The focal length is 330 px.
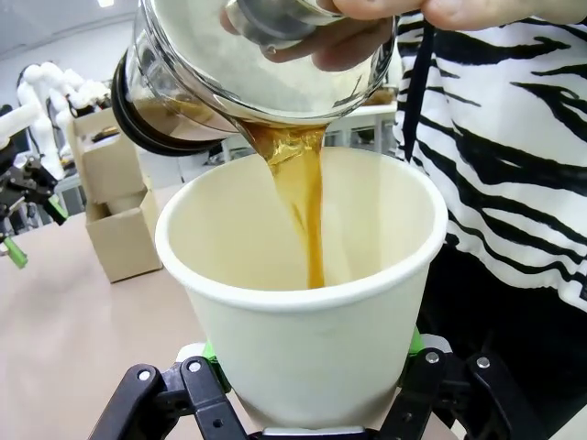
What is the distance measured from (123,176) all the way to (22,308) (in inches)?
10.21

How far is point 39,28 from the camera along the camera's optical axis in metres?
3.440

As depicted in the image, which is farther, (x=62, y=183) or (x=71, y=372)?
(x=62, y=183)

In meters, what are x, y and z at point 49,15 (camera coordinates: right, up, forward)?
(-3.669, 3.185, 3.257)

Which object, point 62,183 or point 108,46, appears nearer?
point 62,183

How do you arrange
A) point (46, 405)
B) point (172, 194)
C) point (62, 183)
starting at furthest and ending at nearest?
point (62, 183) > point (172, 194) > point (46, 405)

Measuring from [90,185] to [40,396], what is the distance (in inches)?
12.05

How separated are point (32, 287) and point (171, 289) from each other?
0.270m

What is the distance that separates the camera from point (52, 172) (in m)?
1.627

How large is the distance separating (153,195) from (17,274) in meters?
0.321

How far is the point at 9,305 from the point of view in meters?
0.370

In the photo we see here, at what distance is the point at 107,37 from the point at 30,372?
20.783ft

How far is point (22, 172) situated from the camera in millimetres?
330

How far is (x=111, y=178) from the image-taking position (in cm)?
44.2

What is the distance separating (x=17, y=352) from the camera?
28.6cm

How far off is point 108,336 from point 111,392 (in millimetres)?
84

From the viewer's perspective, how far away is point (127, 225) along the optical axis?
39.4cm

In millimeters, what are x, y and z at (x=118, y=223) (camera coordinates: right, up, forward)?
(-225, 5, 390)

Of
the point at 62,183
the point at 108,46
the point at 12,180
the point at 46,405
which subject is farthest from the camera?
the point at 108,46

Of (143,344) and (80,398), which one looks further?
(143,344)

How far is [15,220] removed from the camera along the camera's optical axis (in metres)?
1.573

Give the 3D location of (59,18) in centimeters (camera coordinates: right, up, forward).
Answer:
(-366.0, 324.4, 349.6)

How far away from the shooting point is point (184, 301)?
14.56 inches
